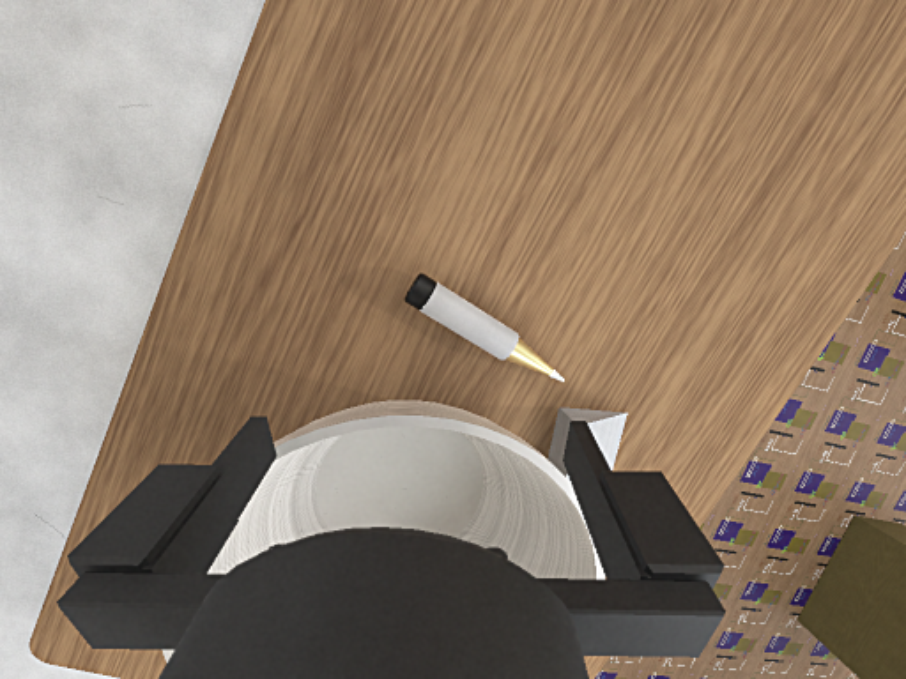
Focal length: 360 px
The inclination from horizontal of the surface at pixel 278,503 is 64°.
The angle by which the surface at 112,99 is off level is 0°.
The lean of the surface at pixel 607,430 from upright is 61°.
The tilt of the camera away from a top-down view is 15°.
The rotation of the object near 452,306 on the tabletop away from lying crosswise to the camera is 33°.
